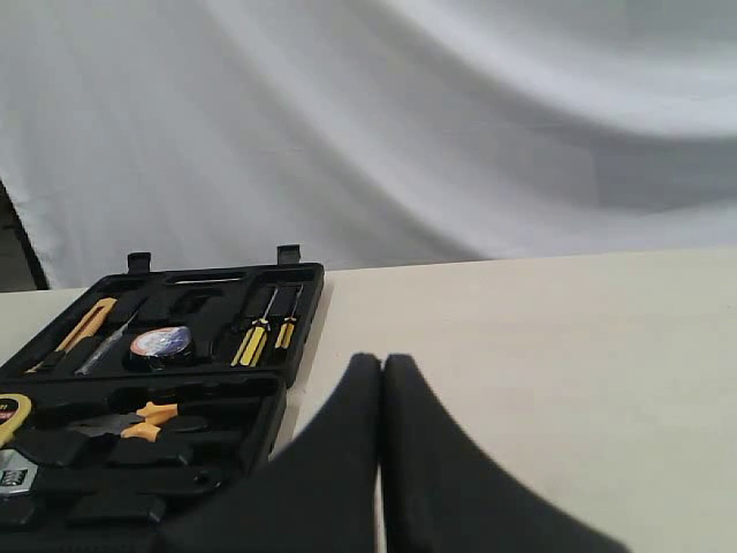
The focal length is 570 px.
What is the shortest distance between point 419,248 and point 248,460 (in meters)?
0.785

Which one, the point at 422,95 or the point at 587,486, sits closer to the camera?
the point at 587,486

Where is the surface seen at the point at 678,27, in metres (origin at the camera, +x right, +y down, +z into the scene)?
(0.500, -0.363, 0.921)

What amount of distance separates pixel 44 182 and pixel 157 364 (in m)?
0.842

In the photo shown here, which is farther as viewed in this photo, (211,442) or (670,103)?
(670,103)

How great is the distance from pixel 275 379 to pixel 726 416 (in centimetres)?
33.6

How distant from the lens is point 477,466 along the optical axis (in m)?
0.075

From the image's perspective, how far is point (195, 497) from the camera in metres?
0.359

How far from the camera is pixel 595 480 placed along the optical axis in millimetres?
371

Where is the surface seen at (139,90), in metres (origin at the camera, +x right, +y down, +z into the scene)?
(-0.425, -0.304, 1.068)

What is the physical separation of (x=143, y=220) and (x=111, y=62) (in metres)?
0.308

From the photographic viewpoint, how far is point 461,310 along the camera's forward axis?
0.591 metres

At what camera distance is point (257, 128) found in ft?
3.522

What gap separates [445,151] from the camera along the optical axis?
1.045 metres

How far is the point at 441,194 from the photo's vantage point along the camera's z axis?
3.537ft

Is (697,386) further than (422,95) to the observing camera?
No

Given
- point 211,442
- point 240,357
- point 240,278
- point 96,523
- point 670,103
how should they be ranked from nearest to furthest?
point 96,523, point 211,442, point 240,357, point 240,278, point 670,103

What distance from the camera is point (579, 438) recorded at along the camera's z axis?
407mm

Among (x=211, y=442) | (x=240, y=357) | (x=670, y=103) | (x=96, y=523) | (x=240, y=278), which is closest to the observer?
(x=96, y=523)

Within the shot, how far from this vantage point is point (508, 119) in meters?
1.006

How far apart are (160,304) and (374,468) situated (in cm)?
58.6

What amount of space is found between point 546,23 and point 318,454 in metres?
1.001

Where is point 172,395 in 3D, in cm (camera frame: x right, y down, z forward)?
(-15.8, 11.5, 46.2)
